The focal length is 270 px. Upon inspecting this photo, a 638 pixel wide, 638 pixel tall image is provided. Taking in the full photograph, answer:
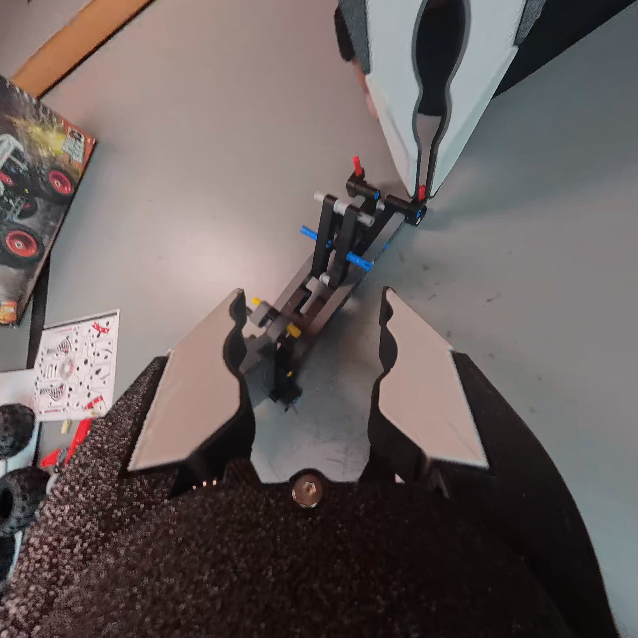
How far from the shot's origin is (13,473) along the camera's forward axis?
255 millimetres

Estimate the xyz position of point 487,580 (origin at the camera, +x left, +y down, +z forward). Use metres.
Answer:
(-0.026, 0.040, 0.041)

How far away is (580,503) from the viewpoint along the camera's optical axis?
0.13 meters

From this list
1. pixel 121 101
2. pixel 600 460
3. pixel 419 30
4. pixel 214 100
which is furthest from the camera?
pixel 121 101

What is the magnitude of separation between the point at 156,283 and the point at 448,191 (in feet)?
0.87

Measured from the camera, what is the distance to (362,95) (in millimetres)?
214

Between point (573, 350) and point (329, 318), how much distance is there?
5.12 inches

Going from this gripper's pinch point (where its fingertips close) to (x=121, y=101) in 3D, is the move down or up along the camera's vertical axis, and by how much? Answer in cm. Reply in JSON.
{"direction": "up", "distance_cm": 27.0}

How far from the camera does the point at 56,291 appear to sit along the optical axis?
328 millimetres

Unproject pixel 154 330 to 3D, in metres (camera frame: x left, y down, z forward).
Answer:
(0.157, 0.011, 0.255)

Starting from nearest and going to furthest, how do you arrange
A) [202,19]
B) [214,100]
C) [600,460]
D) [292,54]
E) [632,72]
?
[600,460], [632,72], [292,54], [214,100], [202,19]

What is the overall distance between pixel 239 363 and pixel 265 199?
0.18 meters

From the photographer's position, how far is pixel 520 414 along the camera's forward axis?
141 mm

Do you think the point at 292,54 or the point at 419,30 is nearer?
the point at 419,30

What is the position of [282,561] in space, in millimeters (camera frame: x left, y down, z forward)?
(6, 39, 43)

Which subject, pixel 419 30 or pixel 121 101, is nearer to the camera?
pixel 419 30

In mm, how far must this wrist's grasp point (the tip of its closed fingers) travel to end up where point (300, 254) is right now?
69

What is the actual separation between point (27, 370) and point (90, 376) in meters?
0.11

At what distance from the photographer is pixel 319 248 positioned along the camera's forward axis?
6.54 inches

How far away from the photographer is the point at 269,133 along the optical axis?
244 mm

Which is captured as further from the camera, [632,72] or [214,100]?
[214,100]

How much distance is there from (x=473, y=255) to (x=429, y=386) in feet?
0.39

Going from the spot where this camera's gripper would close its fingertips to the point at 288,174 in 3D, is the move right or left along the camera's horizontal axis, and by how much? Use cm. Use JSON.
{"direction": "left", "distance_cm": 2.6}

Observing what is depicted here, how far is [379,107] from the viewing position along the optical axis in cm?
13.6

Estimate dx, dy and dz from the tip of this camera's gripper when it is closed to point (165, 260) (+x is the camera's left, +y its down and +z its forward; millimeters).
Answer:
(152, -44, 113)

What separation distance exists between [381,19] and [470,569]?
18.3 cm

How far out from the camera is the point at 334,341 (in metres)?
0.19
